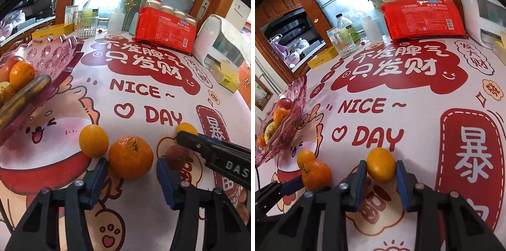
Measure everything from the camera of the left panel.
Edge to edge, the smaller smooth orange at pixel (93, 140) spans 31 millimeters.
Between the smaller smooth orange at pixel (93, 140) and the wrinkled dark-red lychee-like fruit at pixel (176, 157), the distance is 91 millimeters.
Comparing the large stemmed orange mandarin at pixel (131, 156) with the wrinkled dark-red lychee-like fruit at pixel (176, 157), the object at greater depth is the wrinkled dark-red lychee-like fruit.
